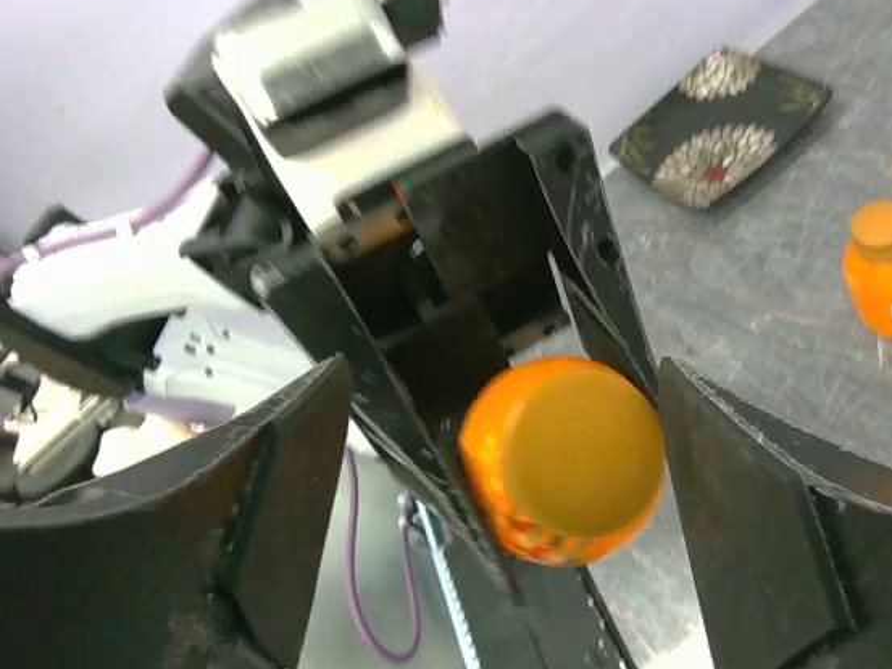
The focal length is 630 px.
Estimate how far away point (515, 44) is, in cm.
72.7
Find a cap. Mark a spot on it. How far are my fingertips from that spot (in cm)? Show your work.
Where the fingertips would meet: pixel (505, 373), depth ~ 14.9 cm
Cap: pixel (584, 442), depth ~ 15.7 cm
Ahead = object depth - fingertip depth = 15.7 - 14.9 = 0.8 cm
Right of the fingertips ~ 2.0 cm
Down from the fingertips ~ 1.9 cm
Distance = sqrt(ahead**2 + right**2 + down**2) = sqrt(0.8**2 + 2.0**2 + 1.9**2) = 2.9 cm
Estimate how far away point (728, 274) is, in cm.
61.4
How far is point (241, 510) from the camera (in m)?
0.089
